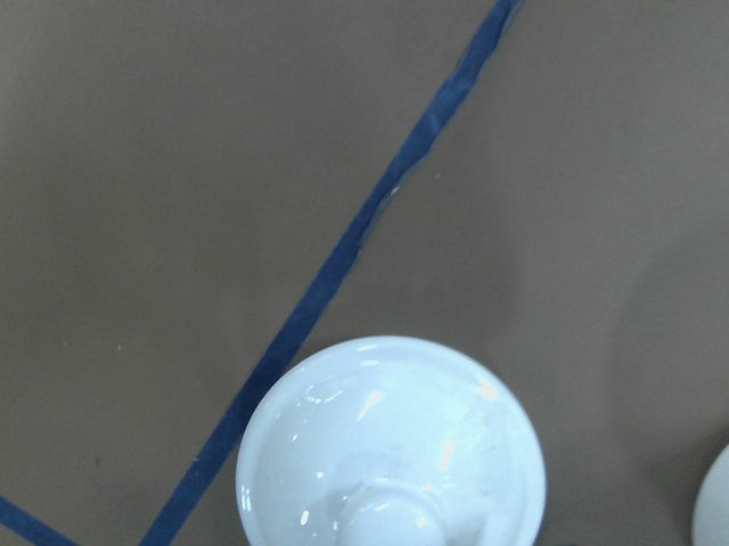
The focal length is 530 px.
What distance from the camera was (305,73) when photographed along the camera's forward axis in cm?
18.9

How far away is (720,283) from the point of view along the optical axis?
0.621 ft

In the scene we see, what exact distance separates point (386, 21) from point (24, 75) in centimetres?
13.3

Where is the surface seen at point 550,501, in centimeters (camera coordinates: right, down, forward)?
(6.9, 8.4, 19.7)

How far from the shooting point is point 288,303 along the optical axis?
0.638ft

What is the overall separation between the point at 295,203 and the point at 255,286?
3.4 centimetres

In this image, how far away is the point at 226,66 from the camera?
0.189 metres

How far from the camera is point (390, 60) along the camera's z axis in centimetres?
18.7

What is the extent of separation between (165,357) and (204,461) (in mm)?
42

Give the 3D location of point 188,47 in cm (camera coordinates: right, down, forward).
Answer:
(-6.3, -8.2, 18.9)

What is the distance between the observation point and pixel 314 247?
0.633 feet

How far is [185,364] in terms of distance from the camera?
7.75 inches

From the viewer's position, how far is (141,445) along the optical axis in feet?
0.655

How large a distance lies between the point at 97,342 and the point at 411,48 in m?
0.158

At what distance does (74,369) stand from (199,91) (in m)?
0.113

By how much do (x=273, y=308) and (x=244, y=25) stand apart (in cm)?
10.2

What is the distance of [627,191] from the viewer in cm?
18.8

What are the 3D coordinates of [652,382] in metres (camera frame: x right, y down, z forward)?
(0.105, 0.039, 0.193)
